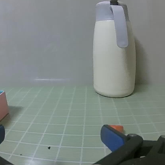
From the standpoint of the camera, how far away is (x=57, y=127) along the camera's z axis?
282mm

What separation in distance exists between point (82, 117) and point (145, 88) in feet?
0.910

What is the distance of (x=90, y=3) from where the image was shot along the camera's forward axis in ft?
1.534

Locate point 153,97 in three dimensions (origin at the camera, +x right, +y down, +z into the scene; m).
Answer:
(0.211, 0.041, 0.403)

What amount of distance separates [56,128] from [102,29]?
269 mm

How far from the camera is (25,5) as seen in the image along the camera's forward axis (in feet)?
1.571

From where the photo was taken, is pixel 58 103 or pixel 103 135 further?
pixel 58 103

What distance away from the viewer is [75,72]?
53.8 cm

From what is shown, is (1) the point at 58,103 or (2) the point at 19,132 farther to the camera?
(1) the point at 58,103

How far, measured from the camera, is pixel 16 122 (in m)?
0.295

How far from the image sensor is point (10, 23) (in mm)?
499

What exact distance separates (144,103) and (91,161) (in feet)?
0.797

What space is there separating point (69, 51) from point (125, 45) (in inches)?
9.69

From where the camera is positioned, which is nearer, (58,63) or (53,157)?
(53,157)

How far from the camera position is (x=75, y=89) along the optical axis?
483mm

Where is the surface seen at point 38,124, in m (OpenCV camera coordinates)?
(-0.090, 0.087, 0.293)

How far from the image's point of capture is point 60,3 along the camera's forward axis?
0.472 m
